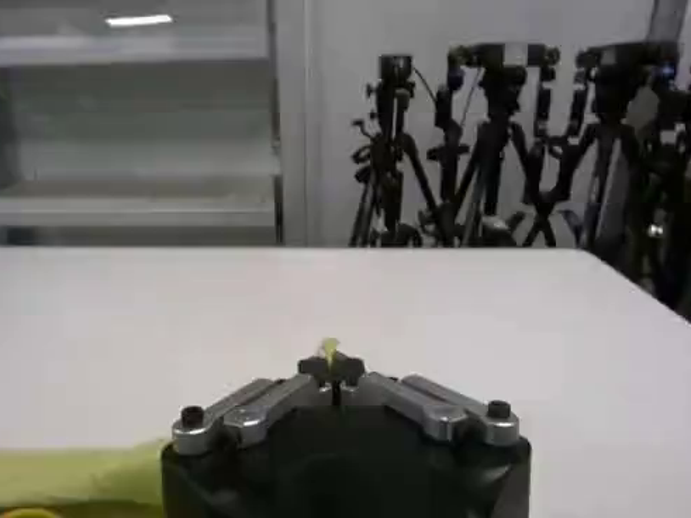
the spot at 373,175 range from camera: 1162 millimetres
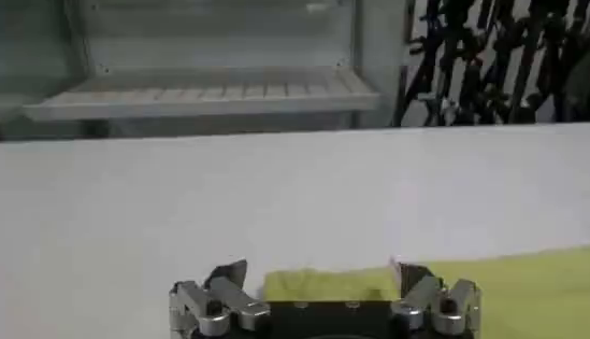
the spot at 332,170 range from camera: 408 millimetres
